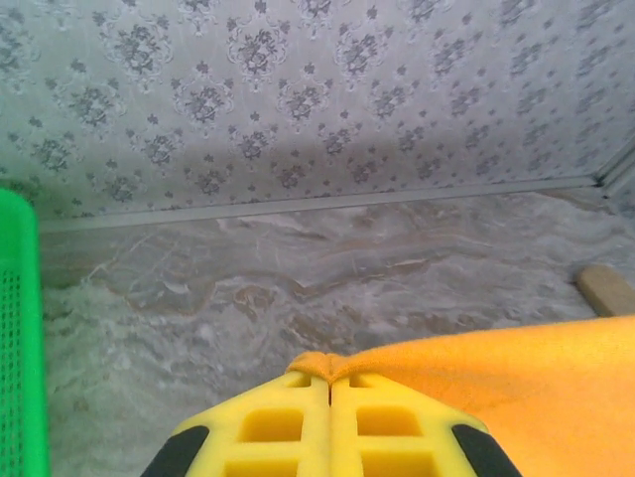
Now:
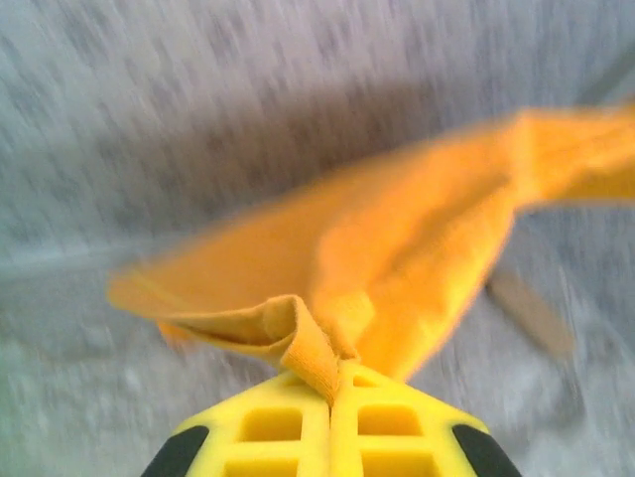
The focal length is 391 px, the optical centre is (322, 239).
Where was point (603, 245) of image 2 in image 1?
out of view
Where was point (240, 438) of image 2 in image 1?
on the gripper
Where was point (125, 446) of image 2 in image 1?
[197, 398]
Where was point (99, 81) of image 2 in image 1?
[200, 43]
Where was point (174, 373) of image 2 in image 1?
[245, 335]
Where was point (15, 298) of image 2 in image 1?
[108, 253]
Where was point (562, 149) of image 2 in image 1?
out of view
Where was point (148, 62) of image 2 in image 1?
[245, 24]
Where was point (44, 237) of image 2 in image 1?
[136, 200]
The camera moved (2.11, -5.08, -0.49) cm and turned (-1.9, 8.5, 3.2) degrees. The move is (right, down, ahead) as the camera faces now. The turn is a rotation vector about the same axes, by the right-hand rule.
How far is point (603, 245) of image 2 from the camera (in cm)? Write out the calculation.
Match in image 1: out of view, so can't triangulate
Depth: about 73.2 cm
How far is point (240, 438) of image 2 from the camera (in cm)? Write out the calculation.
Match in image 1: it moves with the camera, so can't triangulate
Depth: about 6.4 cm
